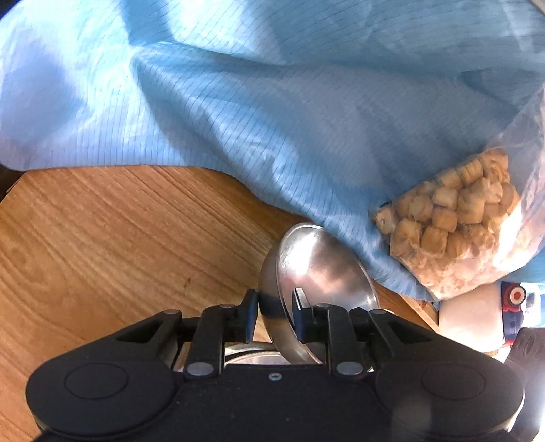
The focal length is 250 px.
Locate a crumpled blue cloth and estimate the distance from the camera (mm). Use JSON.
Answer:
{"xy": [238, 102], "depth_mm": 170}

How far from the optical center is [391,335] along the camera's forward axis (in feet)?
0.242

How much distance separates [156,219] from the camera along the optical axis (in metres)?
0.183

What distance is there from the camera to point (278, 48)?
149 millimetres

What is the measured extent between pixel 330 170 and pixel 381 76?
9.6 centimetres

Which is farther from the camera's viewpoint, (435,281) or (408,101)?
(435,281)

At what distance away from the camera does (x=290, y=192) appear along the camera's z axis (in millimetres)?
186

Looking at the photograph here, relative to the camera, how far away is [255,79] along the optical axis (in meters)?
0.171

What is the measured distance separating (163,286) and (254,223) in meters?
0.104

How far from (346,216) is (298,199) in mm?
44

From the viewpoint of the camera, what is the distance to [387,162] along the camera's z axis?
0.218m

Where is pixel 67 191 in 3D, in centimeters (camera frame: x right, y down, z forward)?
(-15.6, -3.3, 14.2)

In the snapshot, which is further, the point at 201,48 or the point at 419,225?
the point at 419,225

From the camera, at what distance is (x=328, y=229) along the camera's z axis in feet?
0.642

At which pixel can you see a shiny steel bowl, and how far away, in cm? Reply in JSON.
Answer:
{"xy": [317, 269], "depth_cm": 19.3}

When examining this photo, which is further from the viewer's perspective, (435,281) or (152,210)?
(435,281)

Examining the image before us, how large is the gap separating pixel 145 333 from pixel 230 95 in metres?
0.166

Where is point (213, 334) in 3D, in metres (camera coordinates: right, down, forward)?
(-0.021, 0.033, 0.078)

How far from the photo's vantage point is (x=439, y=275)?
208 millimetres
